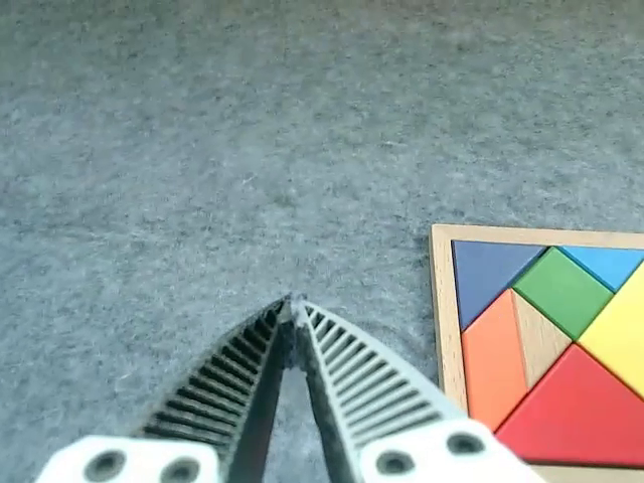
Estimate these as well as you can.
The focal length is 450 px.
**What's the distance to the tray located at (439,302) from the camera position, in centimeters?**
About 21.5 centimeters.

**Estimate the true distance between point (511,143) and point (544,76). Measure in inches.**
About 2.6 inches.

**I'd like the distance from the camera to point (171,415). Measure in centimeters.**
About 8.6 centimeters.

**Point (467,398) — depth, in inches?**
About 7.6 inches.

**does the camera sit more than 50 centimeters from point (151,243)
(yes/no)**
No.

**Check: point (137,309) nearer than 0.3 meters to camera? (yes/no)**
Yes.

